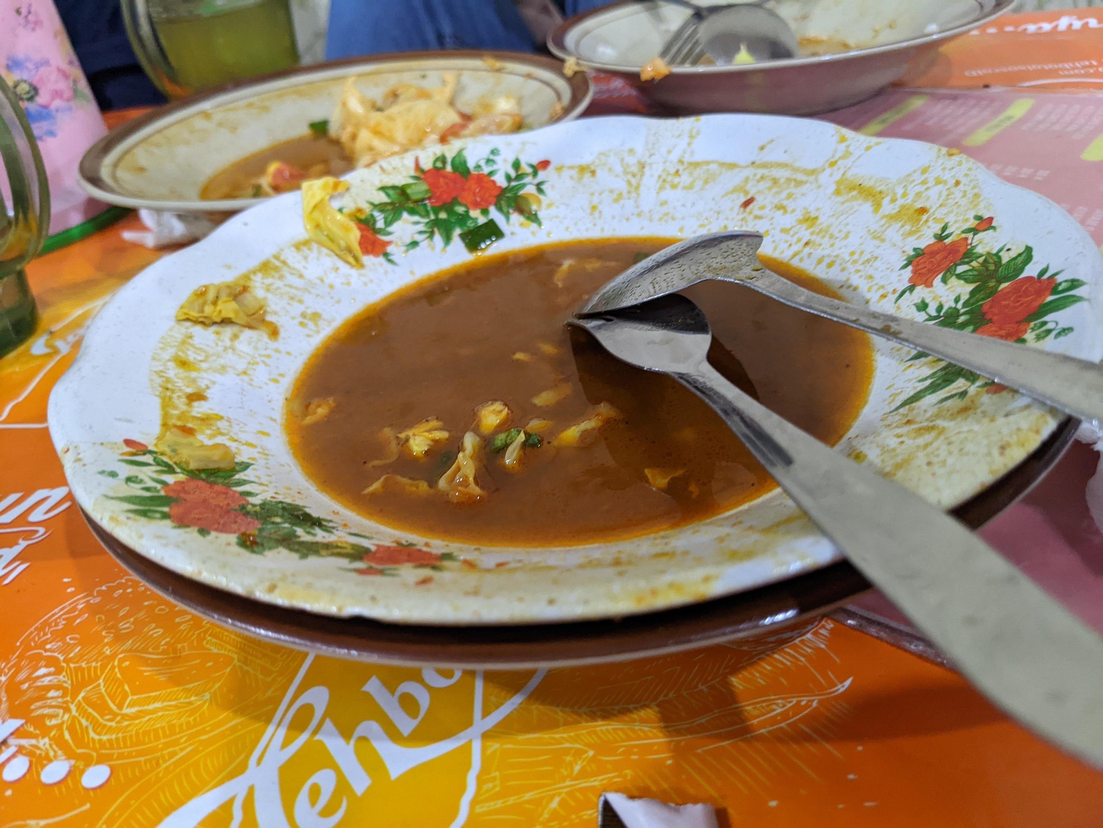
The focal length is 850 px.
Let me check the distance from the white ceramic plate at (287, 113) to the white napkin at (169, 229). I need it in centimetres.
11.7 centimetres

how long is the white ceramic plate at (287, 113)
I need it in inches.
9.5 inches

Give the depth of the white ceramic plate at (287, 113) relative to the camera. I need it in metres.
0.431 metres

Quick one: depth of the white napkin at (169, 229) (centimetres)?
34.6 centimetres

